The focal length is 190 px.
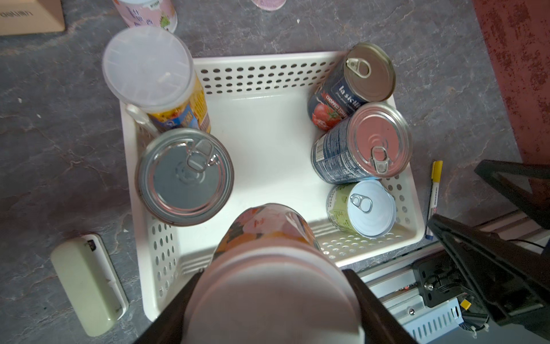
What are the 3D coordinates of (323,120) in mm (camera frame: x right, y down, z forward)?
(80, -75, 305)

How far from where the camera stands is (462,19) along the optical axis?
0.441 m

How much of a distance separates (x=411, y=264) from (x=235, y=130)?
0.374 metres

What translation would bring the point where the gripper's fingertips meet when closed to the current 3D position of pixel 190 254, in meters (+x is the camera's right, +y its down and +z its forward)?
(-0.116, 0.059, 0.175)

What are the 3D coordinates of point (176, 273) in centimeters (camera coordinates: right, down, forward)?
(-12.3, 12.5, 24.8)

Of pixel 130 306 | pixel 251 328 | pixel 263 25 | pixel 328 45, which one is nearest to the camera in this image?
pixel 251 328

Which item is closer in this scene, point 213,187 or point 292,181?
point 213,187

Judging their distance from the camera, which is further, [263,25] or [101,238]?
[263,25]

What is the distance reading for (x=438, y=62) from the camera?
41.1cm

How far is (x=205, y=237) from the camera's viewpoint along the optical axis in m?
0.278

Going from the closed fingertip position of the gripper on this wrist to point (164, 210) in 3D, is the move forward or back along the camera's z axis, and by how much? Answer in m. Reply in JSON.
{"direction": "forward", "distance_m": 0.078}

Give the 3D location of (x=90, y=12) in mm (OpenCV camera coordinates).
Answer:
(-270, -219, 285)

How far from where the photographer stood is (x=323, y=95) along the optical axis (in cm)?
27.6

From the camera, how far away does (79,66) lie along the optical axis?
0.273 meters

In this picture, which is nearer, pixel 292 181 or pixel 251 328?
pixel 251 328

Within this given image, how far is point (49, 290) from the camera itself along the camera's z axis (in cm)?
23.7

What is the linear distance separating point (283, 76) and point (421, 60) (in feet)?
1.084

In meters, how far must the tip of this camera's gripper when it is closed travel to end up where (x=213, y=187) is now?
0.114

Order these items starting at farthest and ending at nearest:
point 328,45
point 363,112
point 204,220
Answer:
point 328,45, point 363,112, point 204,220

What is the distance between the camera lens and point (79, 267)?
0.212 m

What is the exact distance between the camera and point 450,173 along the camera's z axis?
0.382 metres

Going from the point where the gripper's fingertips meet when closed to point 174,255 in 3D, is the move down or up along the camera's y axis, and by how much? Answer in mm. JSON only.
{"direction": "down", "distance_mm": 52}

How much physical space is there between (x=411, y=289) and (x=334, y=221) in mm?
187

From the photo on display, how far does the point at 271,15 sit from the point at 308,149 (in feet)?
0.776

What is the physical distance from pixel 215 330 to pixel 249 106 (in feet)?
0.950

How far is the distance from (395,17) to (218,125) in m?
0.426

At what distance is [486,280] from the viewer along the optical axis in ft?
0.512
